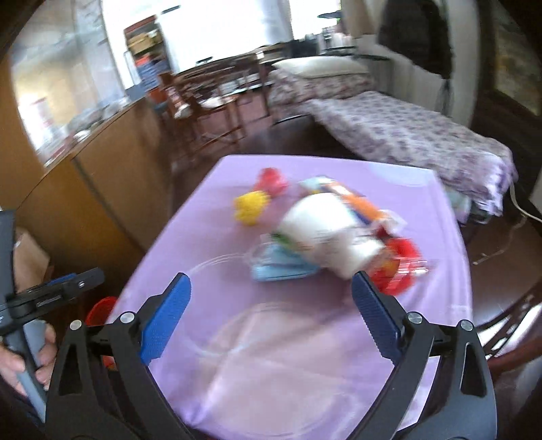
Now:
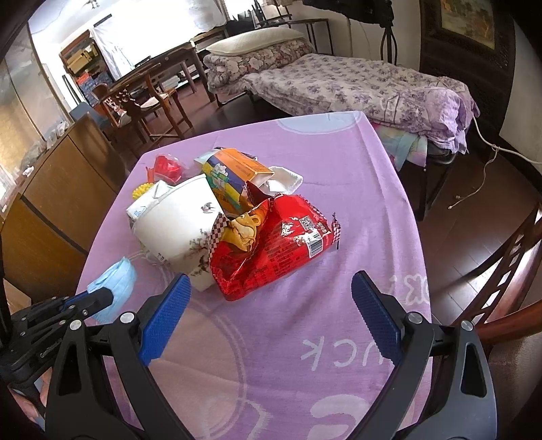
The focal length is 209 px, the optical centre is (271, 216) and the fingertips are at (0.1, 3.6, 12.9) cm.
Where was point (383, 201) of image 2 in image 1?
[447, 251]
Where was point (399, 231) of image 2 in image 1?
[457, 274]
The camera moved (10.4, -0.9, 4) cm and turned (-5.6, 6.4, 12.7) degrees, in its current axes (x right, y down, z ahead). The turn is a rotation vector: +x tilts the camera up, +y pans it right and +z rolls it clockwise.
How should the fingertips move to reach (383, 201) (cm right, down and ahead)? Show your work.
Same point in image 1: (447, 251)
Lens distortion: too large to triangulate
Depth by eye ≈ 19.5 cm
Right of the camera ≈ 11.6 cm
Down from the camera ≈ -1.6 cm
From the fingertips = (right, down, depth) - fingertips = (11.6, -1.6, 19.5) - (0.1, 3.6, 12.9) = (11.5, -5.2, 6.6) cm
If I closed now, would that point be between the fingertips? no
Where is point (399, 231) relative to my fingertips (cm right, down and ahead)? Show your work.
Same point in image 1: (457, 274)
Lens distortion: too large to triangulate
Depth by eye ≈ 17.2 cm
Right of the camera ≈ 12.2 cm
Down from the camera ≈ 1.4 cm
From the fingertips = (right, down, depth) - fingertips = (12.2, 1.4, 17.2) - (0.1, 3.6, 12.9) = (12.1, -2.2, 4.3) cm
If I closed now, would that point be between the fingertips? no
